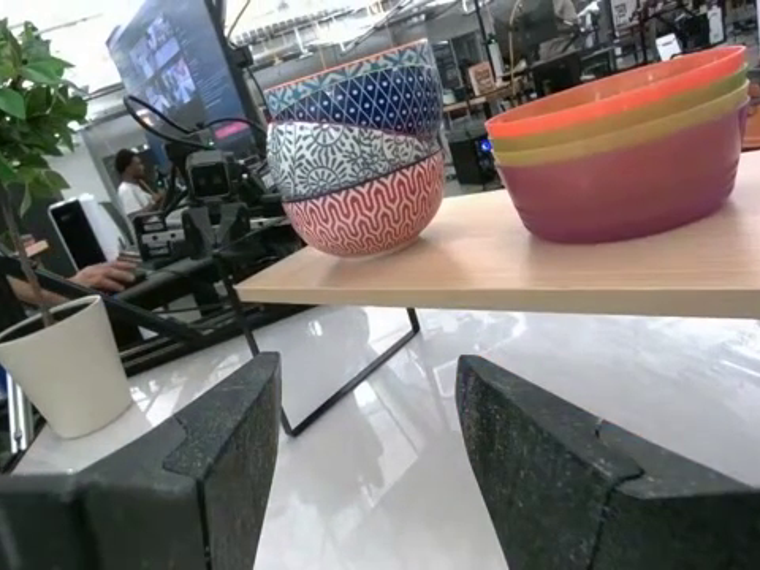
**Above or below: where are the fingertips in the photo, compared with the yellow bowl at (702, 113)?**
Below.

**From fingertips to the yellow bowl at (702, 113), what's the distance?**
20.3 centimetres.

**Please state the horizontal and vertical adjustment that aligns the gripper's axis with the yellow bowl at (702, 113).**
Right 14.4 centimetres / up 5.0 centimetres.

